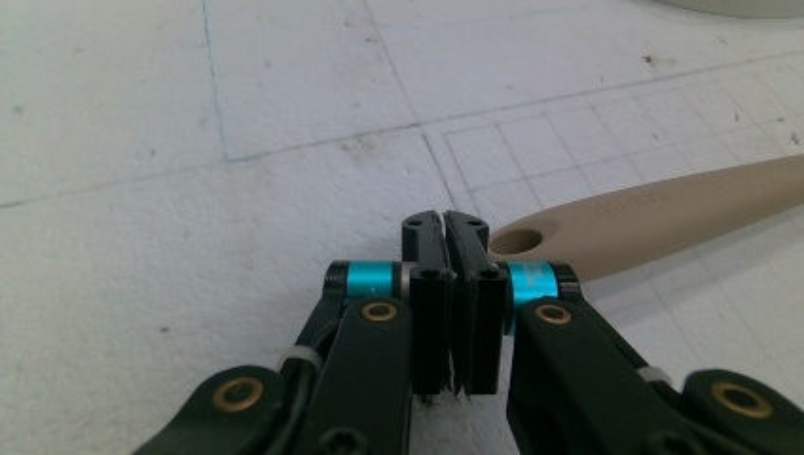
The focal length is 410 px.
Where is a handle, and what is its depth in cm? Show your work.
Pixel: (607, 232)
Edge pixels: (641, 187), (660, 257)
Size in pixels = sqrt((660 - 641)^2 + (257 - 187)^2) = 73 px
Physical size ≈ 1.8 cm
Distance from the camera = focal length * physical size / size in pixels = 410 * 1.8 / 73 = 10.1 cm
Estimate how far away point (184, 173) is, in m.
0.127
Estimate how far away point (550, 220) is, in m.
0.099
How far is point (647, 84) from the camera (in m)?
0.163
